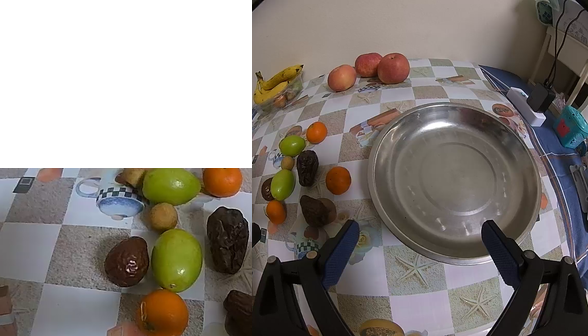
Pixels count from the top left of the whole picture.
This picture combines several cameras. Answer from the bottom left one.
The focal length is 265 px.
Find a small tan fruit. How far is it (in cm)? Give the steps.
Location: (162, 216)
Edges: (149, 221), (177, 212)
Size in pixels = √((177 - 149)² + (221 - 212)²) = 29 px
Real size ≈ 2.5 cm
Depth = focal length · real size / size in pixels = 265 · 2.5 / 29 = 22.8 cm
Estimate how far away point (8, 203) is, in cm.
26.2
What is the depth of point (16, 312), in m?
0.207
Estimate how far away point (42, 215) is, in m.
0.251
